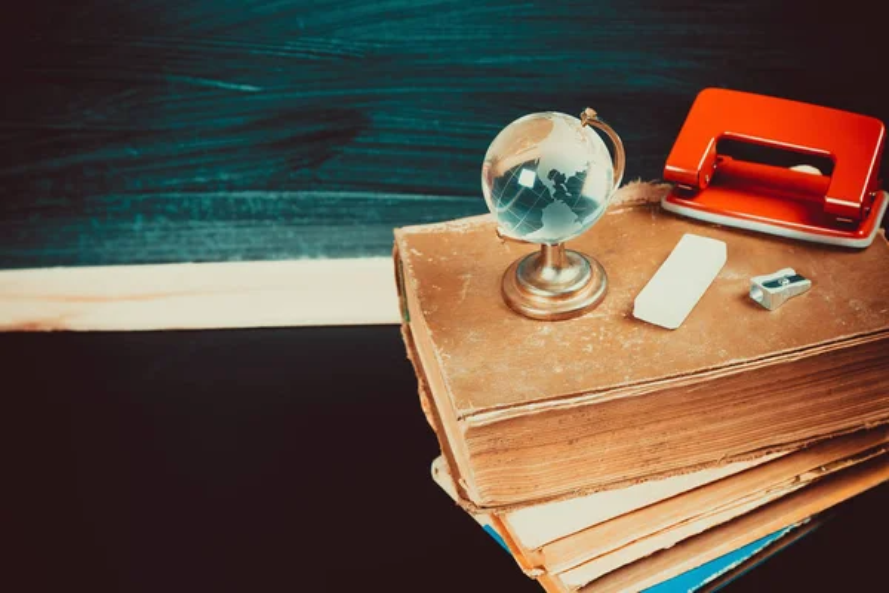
Between the pencil sharpener @ 778,288 and the red hole punch @ 780,184, who has larger size in reality? -> the red hole punch
Could a parallel gripper set to 9 centimetres close around the globe on brass stand @ 551,208? (Y/N) -> Y
Please, the length of the globe on brass stand @ 551,208? Round it. Don't use digits. -> eight centimetres
What distance separates the white eraser @ 680,280 from the camera? Round it. Don't use digits. -> fifty-six centimetres
Give your best guess for how wide the brass globe base @ 554,283 is. Round it. Don't use digits. -> four centimetres
Edge to edge, how wide is the white eraser @ 680,280? Round it. Don't use digits. -> two centimetres
What's the camera depth reading for the globe on brass stand @ 551,208? Round it. Don't use digits. -> fifty-two centimetres
